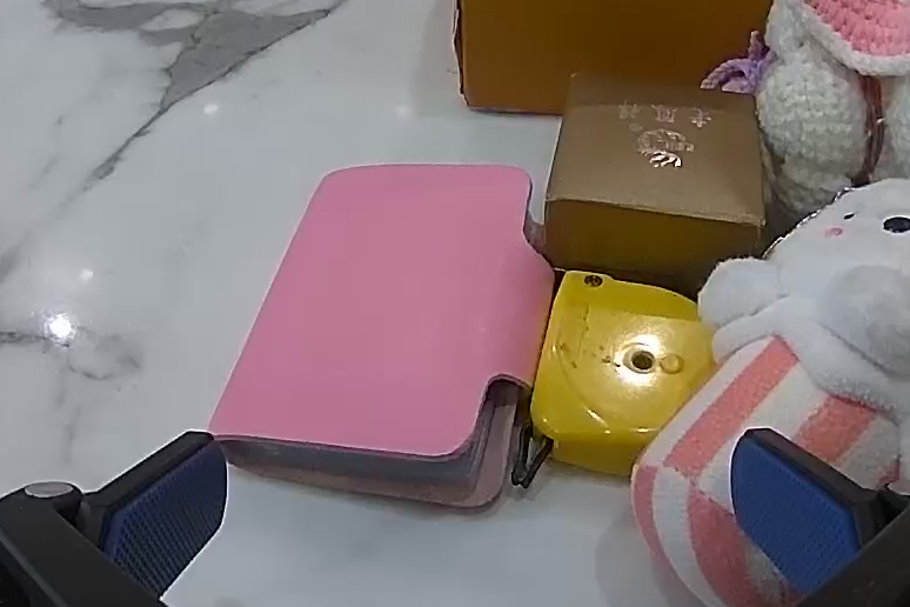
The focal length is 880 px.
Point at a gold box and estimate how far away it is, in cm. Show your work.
Location: (654, 179)
Opposite edges: (553, 161), (764, 205)
Apparent size = sqrt((764 - 553)**2 + (205 - 161)**2) = 216 px
Real size ~ 5.8 cm
Depth = focal length * real size / apparent size = 880 * 5.8 / 216 = 23.6 cm
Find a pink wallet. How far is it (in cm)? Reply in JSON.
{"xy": [403, 320], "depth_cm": 22.6}
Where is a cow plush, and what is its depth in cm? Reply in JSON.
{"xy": [854, 344], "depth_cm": 15.9}
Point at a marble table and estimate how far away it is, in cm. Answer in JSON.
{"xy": [9, 108], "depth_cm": 33.5}
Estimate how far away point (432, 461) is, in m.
0.19
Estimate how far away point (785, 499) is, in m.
0.12
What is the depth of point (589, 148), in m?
0.24
